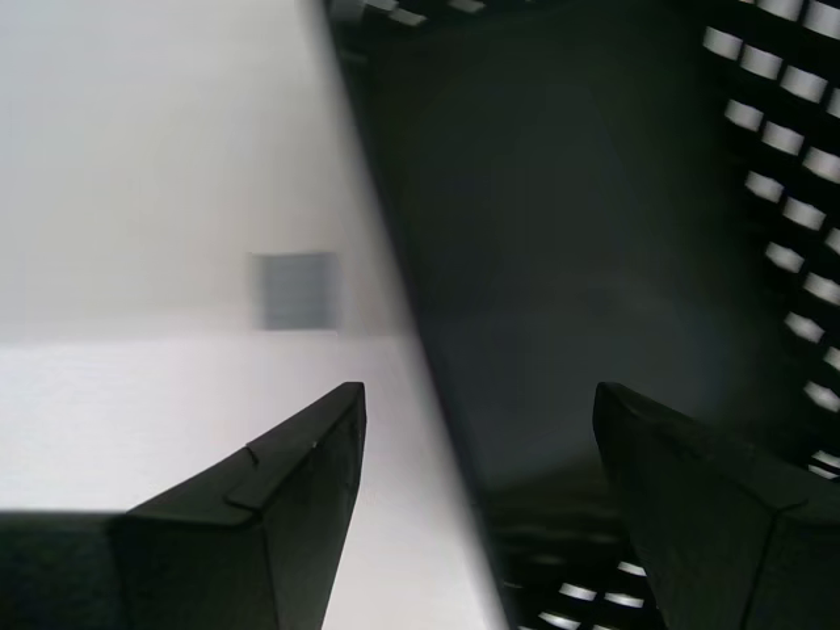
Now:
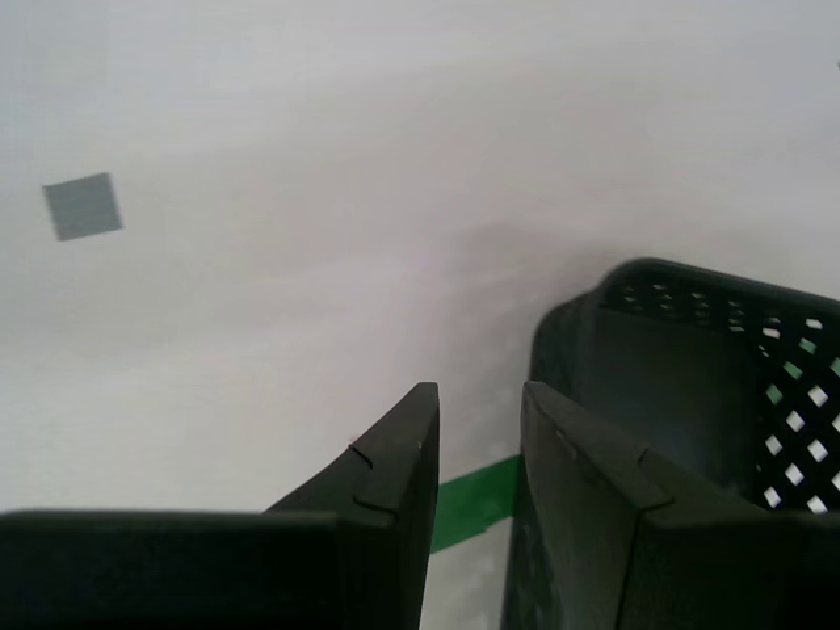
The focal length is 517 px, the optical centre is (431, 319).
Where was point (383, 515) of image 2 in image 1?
on the gripper
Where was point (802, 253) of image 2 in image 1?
out of view
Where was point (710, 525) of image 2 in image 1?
on the gripper
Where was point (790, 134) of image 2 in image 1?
out of view
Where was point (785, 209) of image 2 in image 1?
out of view
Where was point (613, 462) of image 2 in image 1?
on the gripper
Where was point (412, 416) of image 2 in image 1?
on the gripper
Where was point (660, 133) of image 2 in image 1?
out of view
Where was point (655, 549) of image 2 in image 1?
on the gripper
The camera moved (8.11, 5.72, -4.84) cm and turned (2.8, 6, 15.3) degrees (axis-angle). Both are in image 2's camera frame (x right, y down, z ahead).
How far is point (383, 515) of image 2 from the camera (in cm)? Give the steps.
Match in image 1: it moves with the camera, so can't triangulate
Estimated depth ≈ 5.5 cm
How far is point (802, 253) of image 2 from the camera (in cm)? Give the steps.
Match in image 1: out of view, so can't triangulate
Estimated depth ≈ 27.8 cm
